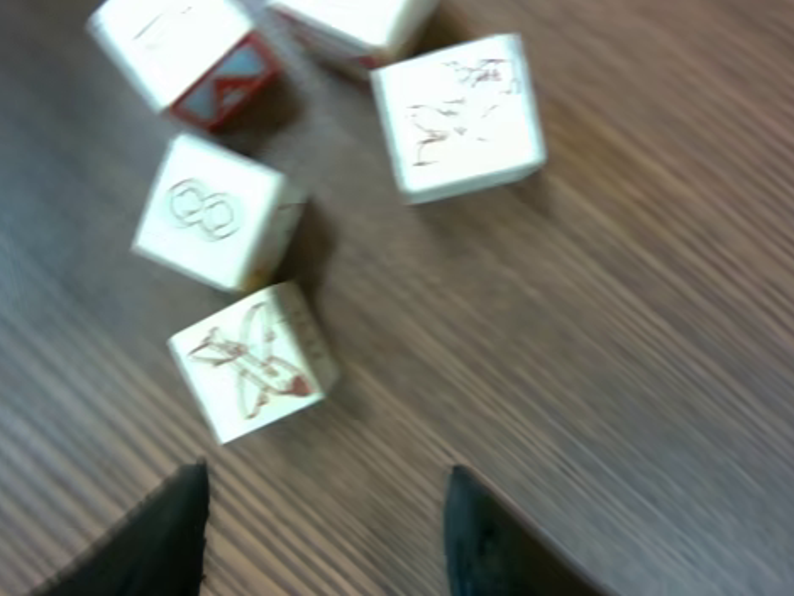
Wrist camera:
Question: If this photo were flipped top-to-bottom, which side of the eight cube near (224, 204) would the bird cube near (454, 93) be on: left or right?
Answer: Right.

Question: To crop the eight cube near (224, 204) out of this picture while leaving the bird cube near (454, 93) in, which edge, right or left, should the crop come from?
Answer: Left.

